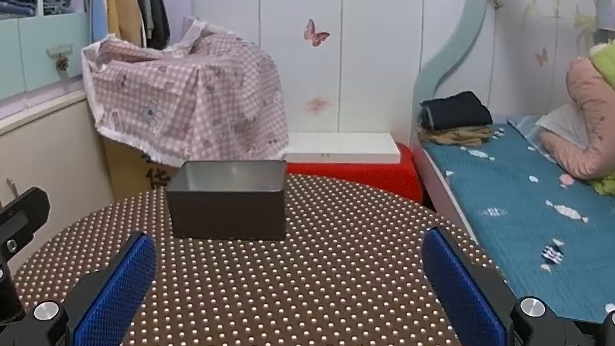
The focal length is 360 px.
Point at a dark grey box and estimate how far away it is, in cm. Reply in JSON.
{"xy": [215, 199], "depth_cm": 41.1}
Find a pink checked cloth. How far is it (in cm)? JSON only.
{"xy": [206, 97], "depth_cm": 107.7}
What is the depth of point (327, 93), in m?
1.80
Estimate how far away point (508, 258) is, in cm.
73.9
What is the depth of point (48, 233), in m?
0.92
